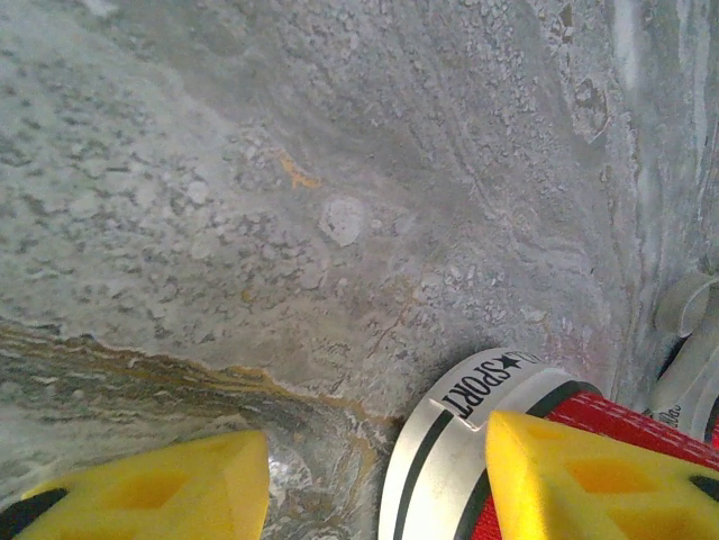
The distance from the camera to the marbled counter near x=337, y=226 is 8.6 centimetres.
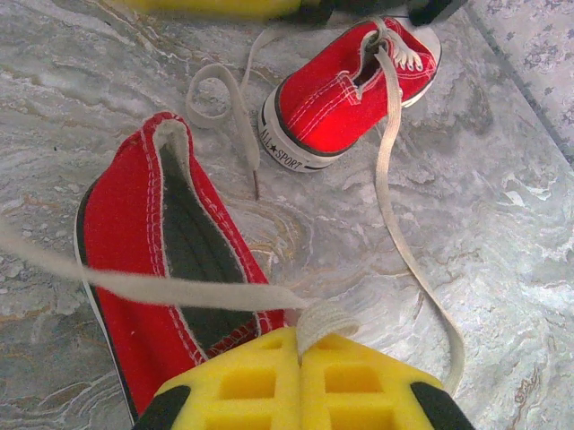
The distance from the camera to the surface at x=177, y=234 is 12.9 centimetres.
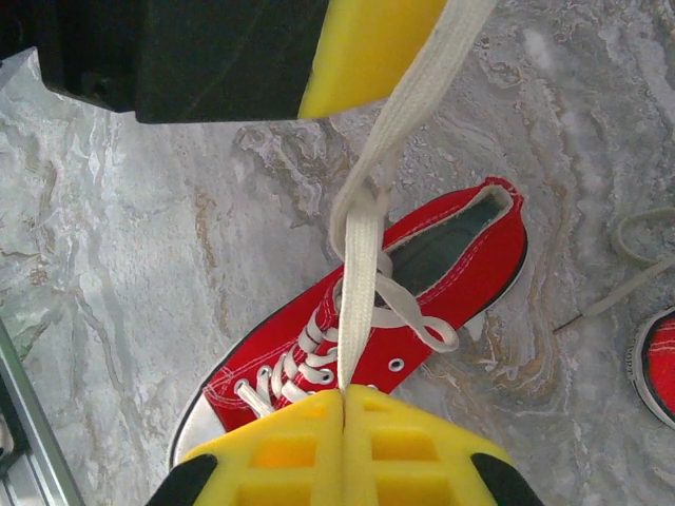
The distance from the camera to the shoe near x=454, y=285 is 19.7 centimetres.
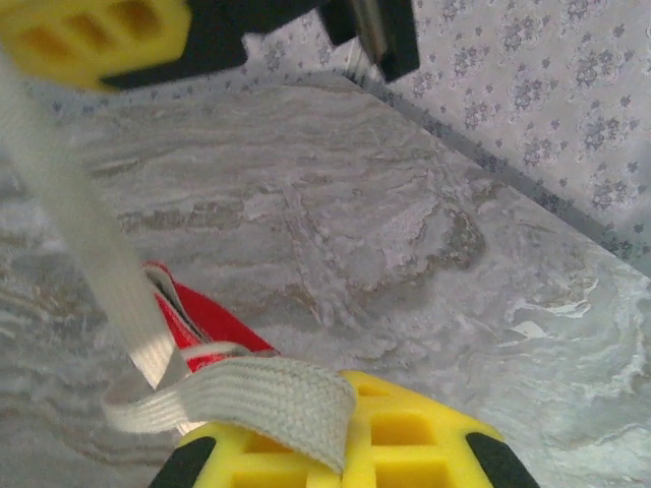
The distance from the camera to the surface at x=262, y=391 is 7.0 centimetres.
